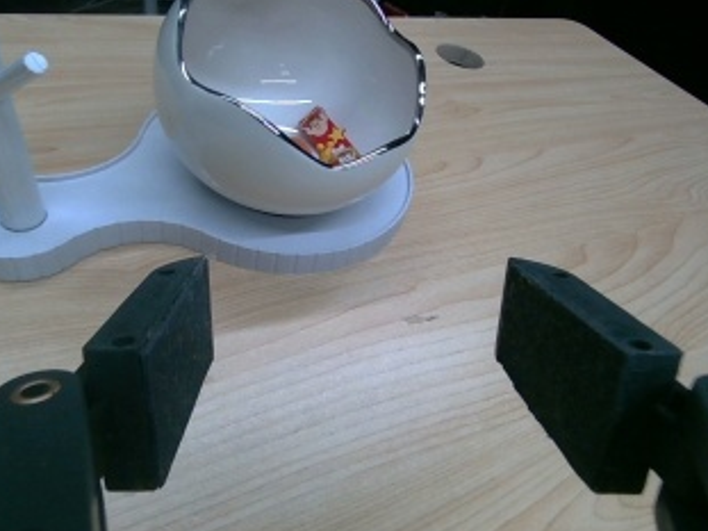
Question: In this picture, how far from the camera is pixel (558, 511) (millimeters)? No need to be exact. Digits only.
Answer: 210

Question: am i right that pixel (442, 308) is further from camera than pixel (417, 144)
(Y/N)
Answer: N

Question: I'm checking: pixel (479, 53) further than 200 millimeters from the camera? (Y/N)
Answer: Y

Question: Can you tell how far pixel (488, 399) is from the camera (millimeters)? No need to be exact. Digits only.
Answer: 237

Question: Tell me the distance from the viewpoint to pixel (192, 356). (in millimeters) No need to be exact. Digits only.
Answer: 86

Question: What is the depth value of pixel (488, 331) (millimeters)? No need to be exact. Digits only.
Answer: 266

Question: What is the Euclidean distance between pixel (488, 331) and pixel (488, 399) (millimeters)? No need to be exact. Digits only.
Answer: 41

